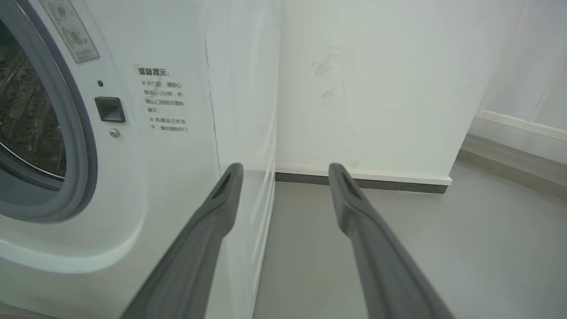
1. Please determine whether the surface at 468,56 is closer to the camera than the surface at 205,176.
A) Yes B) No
B
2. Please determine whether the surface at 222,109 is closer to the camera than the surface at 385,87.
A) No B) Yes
B
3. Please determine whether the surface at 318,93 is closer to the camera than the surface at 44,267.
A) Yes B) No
B
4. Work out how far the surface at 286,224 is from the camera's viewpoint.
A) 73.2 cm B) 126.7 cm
A
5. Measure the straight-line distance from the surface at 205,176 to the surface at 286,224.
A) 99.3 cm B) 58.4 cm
B
